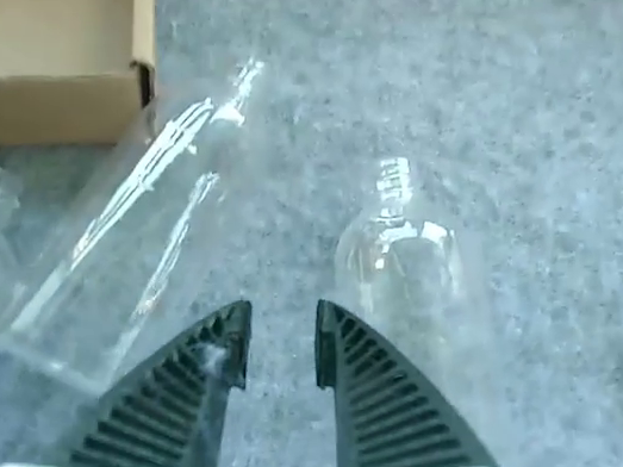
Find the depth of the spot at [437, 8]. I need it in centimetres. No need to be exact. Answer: around 23 cm
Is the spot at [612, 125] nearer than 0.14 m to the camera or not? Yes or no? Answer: no
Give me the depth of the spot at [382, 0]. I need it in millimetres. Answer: around 231 mm
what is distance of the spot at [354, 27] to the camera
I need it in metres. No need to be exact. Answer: around 0.22 m
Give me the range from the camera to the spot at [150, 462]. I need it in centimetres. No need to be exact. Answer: around 8 cm
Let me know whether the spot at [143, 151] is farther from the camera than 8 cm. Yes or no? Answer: yes
